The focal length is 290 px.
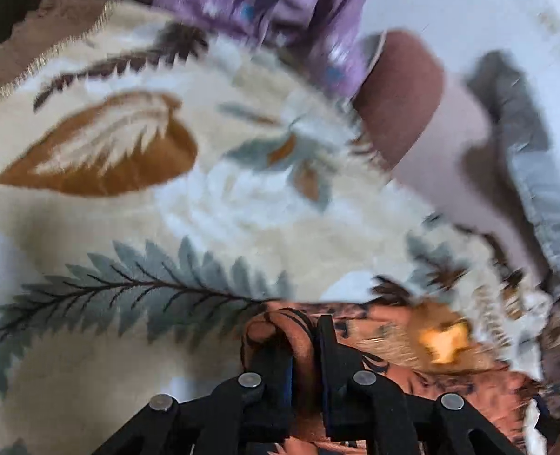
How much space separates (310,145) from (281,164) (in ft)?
0.170

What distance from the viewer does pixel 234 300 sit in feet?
0.604

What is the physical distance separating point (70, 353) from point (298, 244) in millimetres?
189

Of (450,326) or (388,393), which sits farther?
(450,326)

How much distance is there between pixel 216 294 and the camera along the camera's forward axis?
178mm

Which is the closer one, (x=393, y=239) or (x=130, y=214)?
(x=130, y=214)

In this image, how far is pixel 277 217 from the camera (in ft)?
0.795

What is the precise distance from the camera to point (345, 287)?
242 mm

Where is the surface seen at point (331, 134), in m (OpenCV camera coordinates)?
(0.065, -0.121, 0.349)

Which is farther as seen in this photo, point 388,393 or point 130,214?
point 130,214

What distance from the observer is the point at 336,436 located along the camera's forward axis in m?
0.059

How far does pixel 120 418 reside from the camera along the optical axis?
0.356 feet

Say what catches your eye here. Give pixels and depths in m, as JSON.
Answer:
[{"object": "grey cloth", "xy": [516, 126], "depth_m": 0.364}, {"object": "cream blanket", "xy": [126, 191], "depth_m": 0.173}]

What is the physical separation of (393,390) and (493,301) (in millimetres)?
539

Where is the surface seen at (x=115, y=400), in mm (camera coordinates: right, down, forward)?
(-91, 89, 113)

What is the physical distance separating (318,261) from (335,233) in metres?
0.043

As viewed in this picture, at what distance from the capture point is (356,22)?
0.294m

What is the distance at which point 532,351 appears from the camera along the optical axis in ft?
1.448
